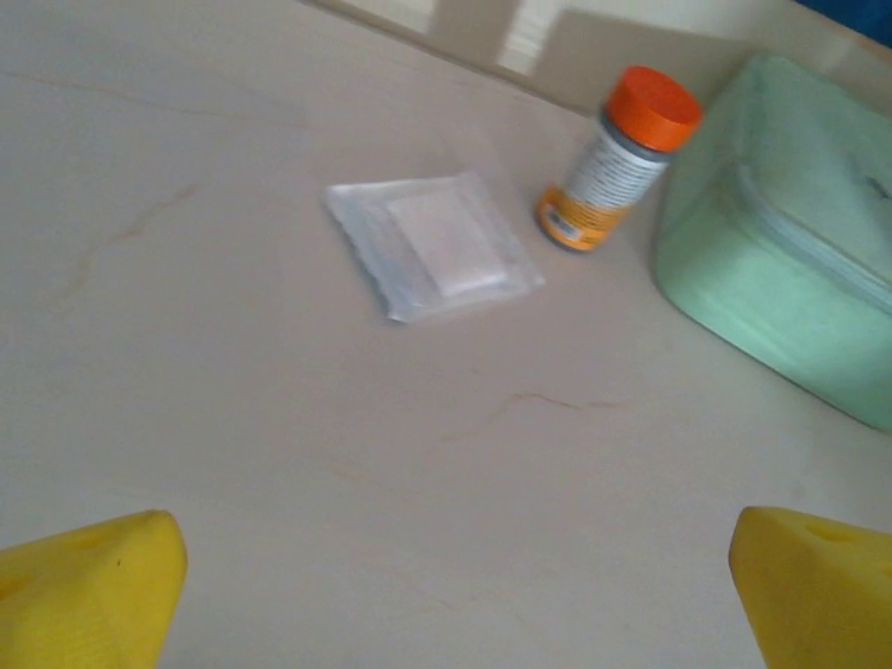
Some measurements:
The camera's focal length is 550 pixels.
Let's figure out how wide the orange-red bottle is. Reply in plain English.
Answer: It's about 0.044 metres across.
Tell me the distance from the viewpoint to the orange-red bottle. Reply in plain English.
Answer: It's 0.290 metres away.
